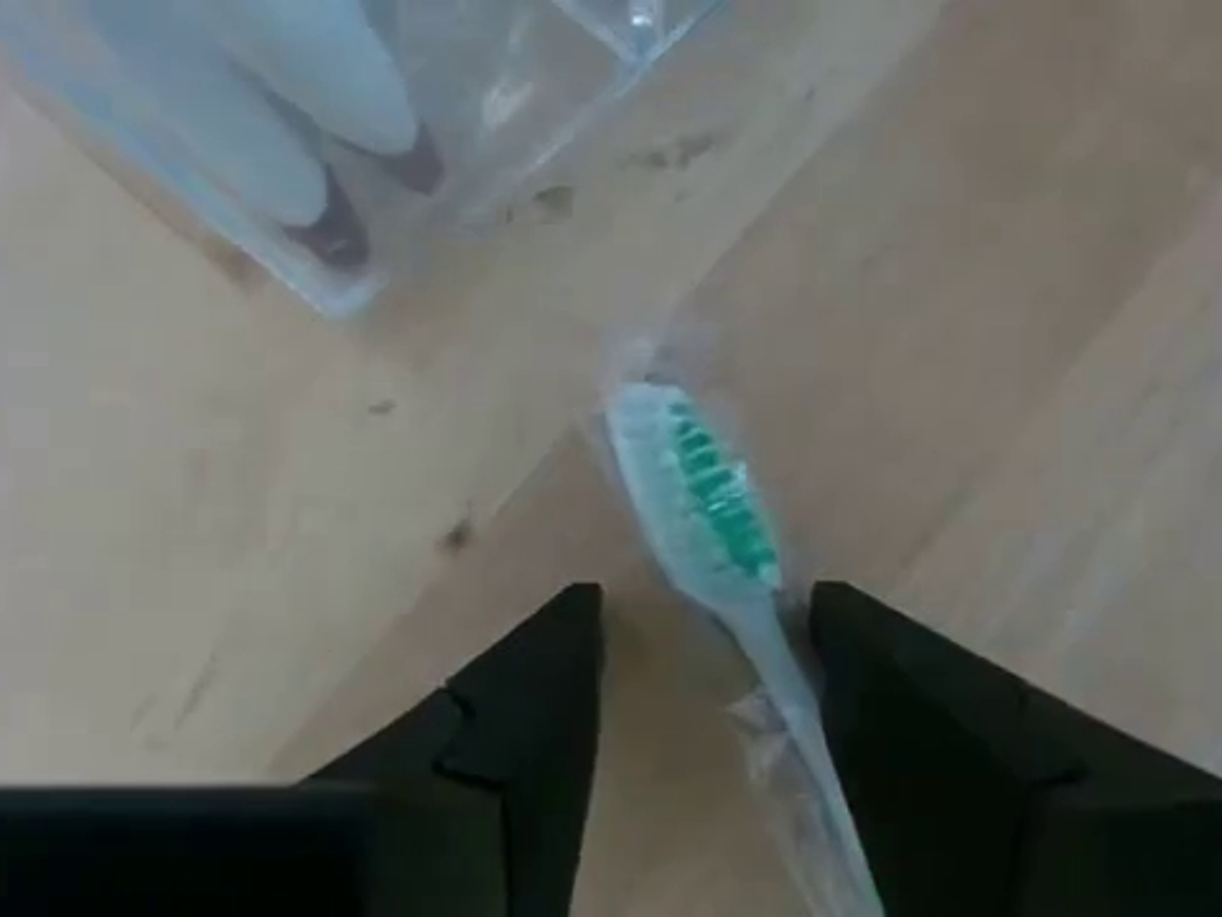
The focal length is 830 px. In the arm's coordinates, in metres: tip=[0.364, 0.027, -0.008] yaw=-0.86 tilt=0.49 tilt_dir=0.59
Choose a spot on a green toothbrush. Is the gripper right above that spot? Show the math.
Green toothbrush: pixel (701, 497)
Spot straight below the gripper: (701, 610)
Offset right in the image ~ -0.001 m
Offset up in the image ~ 0.014 m
Image right, in the arm's axes = (cos(yaw), sin(yaw)) = (cos(-0.86), sin(-0.86)) = (0.652, -0.758)
Image up, in the arm's axes = (-sin(yaw), cos(yaw)) = (0.758, 0.652)
Move = offset right * image right + offset up * image up = -0.001 * (0.652, -0.758) + 0.014 * (0.758, 0.652) = (0.010, 0.010) m
Goal = tip + move = (0.364, 0.027) + (0.010, 0.010) = (0.374, 0.037) m
Distance to move = sqrt(0.010**2 + 0.010**2) = 0.014 m
Lined up (within 0.02 m)? 0.014 < 0.02, so yes
